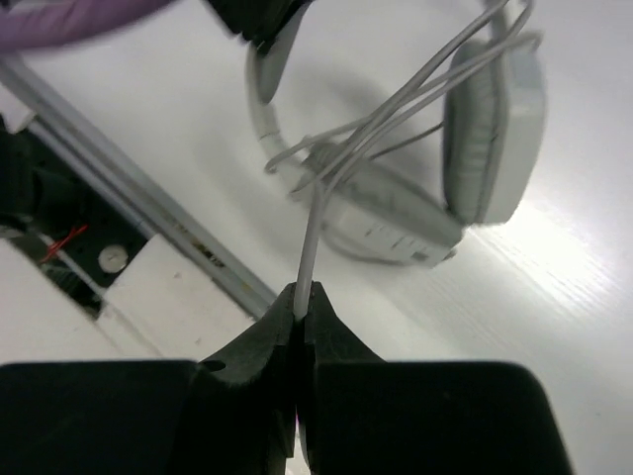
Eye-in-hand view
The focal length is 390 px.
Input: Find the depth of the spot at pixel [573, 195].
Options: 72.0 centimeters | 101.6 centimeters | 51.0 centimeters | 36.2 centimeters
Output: 36.2 centimeters
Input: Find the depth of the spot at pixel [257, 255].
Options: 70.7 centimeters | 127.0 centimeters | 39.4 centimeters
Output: 39.4 centimeters
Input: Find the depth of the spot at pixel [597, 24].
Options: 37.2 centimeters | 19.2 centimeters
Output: 37.2 centimeters
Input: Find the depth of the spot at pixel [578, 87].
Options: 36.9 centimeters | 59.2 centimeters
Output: 36.9 centimeters
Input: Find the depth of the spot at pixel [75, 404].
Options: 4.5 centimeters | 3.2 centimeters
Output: 3.2 centimeters
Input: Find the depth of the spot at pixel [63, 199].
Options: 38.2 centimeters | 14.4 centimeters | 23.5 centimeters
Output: 38.2 centimeters
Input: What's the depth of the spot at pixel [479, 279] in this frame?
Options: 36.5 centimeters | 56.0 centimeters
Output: 36.5 centimeters
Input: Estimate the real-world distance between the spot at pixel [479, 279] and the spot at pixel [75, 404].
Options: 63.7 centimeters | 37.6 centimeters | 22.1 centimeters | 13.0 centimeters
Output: 37.6 centimeters
